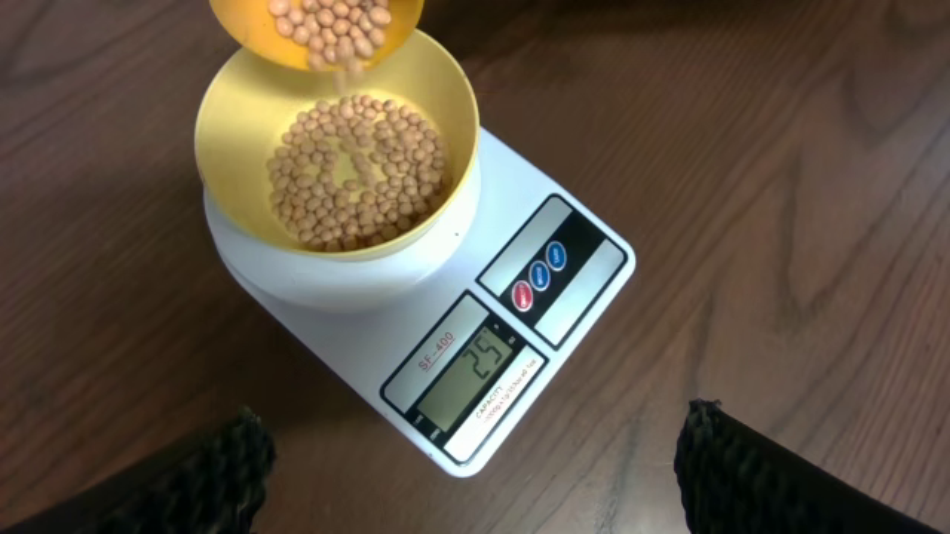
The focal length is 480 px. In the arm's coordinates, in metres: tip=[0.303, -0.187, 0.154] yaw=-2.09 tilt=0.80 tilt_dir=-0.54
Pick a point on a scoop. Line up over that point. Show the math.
Scoop: pixel (321, 30)
Spot straight below the gripper: (469, 439)
Error right in the picture ≈ -0.054 m
Error up in the picture ≈ 0.131 m
Picture right, in the arm's axes = (cos(yaw), sin(yaw)) = (cos(-2.09), sin(-2.09)) = (-0.496, -0.868)
Picture up, in the arm's axes = (-sin(yaw), cos(yaw)) = (0.868, -0.496)
Move = error right × picture right + error up × picture up = -0.054 × (-0.496, -0.868) + 0.131 × (0.868, -0.496) = (0.140, -0.018) m
Goal = tip + move = (0.303, -0.187) + (0.140, -0.018) = (0.443, -0.205) m
Length of the move = √(0.140² + (-0.018)²) = 0.141 m
Lined up before the move (within 0.02 m)? 0.141 ≥ 0.02, so no
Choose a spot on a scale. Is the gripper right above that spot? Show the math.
Scale: pixel (572, 303)
Spot straight below the gripper: (469, 439)
Error right in the picture ≈ 0.052 m
Error up in the picture ≈ 0.068 m
Picture right, in the arm's axes = (cos(yaw), sin(yaw)) = (cos(-2.09), sin(-2.09)) = (-0.496, -0.868)
Picture up, in the arm's axes = (-sin(yaw), cos(yaw)) = (0.868, -0.496)
Move = error right × picture right + error up × picture up = 0.052 × (-0.496, -0.868) + 0.068 × (0.868, -0.496) = (0.033, -0.079) m
Goal = tip + move = (0.303, -0.187) + (0.033, -0.079) = (0.336, -0.266) m
Length of the move = √(0.033² + (-0.079)²) = 0.086 m
Lined up (within 0.02 m)? 0.086 ≥ 0.02, so no
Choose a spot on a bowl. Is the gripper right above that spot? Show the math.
Bowl: pixel (444, 103)
Spot straight below the gripper: (469, 439)
Error right in the picture ≈ -0.015 m
Error up in the picture ≈ 0.153 m
Picture right, in the arm's axes = (cos(yaw), sin(yaw)) = (cos(-2.09), sin(-2.09)) = (-0.496, -0.868)
Picture up, in the arm's axes = (-sin(yaw), cos(yaw)) = (0.868, -0.496)
Move = error right × picture right + error up × picture up = -0.015 × (-0.496, -0.868) + 0.153 × (0.868, -0.496) = (0.140, -0.063) m
Goal = tip + move = (0.303, -0.187) + (0.140, -0.063) = (0.443, -0.250) m
Length of the move = √(0.140² + (-0.063)²) = 0.154 m
Lined up (within 0.02 m)? 0.154 ≥ 0.02, so no
